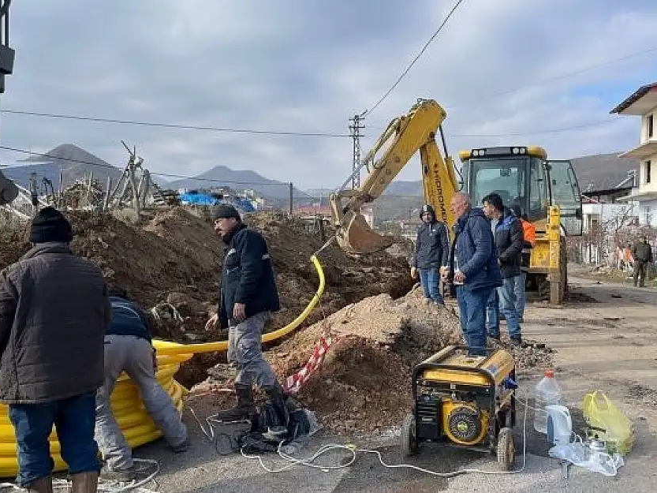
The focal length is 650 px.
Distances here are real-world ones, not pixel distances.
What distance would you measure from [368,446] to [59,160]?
1937 inches

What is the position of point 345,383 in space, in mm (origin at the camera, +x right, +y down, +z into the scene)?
(156, 1299, 6205)

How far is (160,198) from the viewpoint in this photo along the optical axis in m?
25.5

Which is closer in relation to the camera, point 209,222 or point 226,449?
point 226,449

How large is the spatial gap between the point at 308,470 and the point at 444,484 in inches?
36.9

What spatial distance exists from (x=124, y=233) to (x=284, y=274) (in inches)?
172

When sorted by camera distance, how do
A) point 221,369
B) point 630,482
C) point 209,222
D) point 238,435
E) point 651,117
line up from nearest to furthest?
point 630,482 < point 238,435 < point 221,369 < point 209,222 < point 651,117

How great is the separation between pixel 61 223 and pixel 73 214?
11035 mm

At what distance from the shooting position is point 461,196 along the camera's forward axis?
688 cm

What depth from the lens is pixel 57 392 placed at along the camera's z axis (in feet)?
11.6

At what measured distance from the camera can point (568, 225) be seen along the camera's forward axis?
613 inches

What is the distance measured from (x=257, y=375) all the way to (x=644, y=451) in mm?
2977

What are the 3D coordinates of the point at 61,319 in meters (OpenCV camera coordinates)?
(-1.47, 0.40, 3.57)

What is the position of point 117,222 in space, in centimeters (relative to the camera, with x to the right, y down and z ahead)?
(-460, -52, 1420)

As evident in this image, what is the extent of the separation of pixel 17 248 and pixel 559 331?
9.71 m

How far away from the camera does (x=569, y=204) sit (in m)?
15.5

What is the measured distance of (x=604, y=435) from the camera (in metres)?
4.75

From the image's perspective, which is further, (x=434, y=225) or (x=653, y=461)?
(x=434, y=225)

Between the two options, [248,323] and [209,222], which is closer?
[248,323]

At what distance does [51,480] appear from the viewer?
12.8 feet

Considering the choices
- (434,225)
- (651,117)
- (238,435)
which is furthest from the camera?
(651,117)

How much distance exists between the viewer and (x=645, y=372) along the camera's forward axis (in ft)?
24.1

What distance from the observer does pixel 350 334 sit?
7.40m
